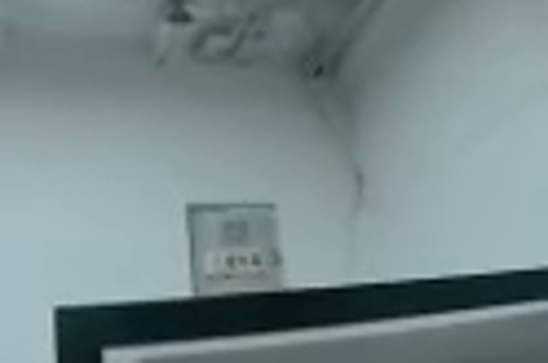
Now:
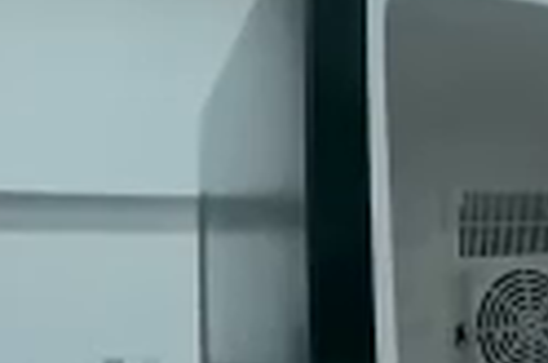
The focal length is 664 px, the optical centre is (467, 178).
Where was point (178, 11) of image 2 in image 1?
[106, 183]
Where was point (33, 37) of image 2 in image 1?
out of view
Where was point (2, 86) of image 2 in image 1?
out of view
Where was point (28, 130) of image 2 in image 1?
out of view
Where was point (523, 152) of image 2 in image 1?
out of view
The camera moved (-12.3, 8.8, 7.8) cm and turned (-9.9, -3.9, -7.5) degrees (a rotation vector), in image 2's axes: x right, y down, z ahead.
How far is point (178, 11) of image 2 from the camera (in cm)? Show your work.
Same point in image 1: (106, 183)
Lens distortion: too large to triangulate
Depth ≈ 280.5 cm
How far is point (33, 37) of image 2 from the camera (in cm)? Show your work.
Same point in image 1: out of view, so can't triangulate
Depth ≈ 247.8 cm
